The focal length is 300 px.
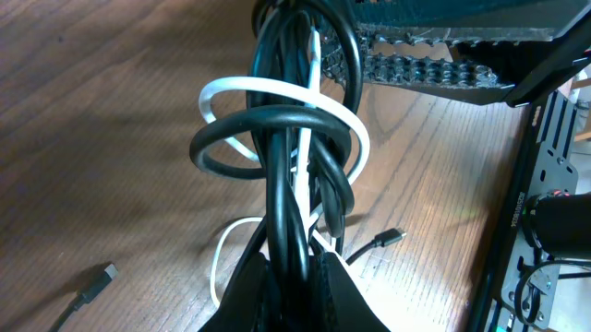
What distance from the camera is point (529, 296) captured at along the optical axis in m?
0.29

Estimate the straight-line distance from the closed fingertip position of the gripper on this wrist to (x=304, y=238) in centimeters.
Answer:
1.7

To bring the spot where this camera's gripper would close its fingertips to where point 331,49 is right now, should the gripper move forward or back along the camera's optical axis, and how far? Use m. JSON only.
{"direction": "forward", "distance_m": 0.029}

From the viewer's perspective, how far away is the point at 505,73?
4.72 inches

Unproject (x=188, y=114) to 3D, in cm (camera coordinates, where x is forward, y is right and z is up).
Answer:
(24.5, -8.9, 4.2)

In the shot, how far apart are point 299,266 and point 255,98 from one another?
49 mm

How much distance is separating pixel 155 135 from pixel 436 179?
279 millimetres

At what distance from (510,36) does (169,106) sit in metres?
0.23

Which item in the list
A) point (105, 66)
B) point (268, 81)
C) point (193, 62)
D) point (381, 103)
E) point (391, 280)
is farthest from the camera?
point (381, 103)

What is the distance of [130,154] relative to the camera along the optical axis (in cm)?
22.4

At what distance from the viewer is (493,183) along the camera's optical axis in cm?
35.5

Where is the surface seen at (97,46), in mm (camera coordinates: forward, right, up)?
(231, -156, 94)

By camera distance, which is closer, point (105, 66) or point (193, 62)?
point (105, 66)

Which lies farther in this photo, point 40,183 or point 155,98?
point 155,98

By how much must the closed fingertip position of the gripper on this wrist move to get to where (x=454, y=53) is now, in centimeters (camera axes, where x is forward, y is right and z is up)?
(3.4, 6.9, 8.3)

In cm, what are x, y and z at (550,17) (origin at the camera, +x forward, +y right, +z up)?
(8.3, 7.1, 4.2)

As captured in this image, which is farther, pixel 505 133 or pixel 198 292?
pixel 505 133

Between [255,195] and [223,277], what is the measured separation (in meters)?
0.07

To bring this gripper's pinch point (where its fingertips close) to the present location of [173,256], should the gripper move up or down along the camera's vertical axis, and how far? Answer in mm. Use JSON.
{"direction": "down", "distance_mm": 33}

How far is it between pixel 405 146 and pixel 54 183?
307mm

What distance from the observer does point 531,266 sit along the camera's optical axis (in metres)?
0.30

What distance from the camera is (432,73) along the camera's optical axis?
12.3 centimetres

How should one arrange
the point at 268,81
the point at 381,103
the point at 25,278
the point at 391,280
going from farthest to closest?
the point at 381,103, the point at 391,280, the point at 25,278, the point at 268,81

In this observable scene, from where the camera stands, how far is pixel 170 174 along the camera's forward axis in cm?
23.1

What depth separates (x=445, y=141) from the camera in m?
0.34

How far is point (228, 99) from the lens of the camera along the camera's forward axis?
0.26m

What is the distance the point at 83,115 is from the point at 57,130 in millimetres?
19
